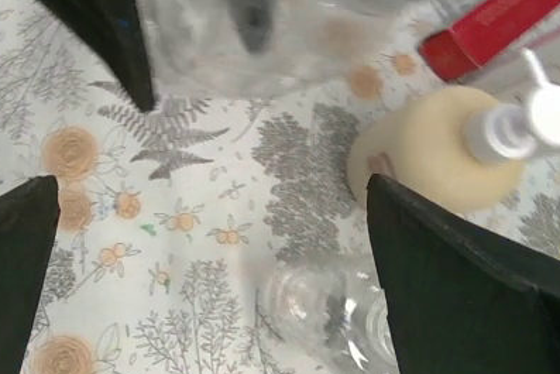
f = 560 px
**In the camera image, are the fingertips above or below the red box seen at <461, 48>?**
Below

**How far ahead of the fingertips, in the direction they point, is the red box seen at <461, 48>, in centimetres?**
22.8 centimetres

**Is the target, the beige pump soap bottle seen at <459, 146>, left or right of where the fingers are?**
Right

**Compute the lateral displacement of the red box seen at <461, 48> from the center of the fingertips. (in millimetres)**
Right 186 millimetres

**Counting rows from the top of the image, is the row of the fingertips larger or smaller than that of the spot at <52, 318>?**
Smaller

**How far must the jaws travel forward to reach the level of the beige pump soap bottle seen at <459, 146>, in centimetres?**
10.6 centimetres

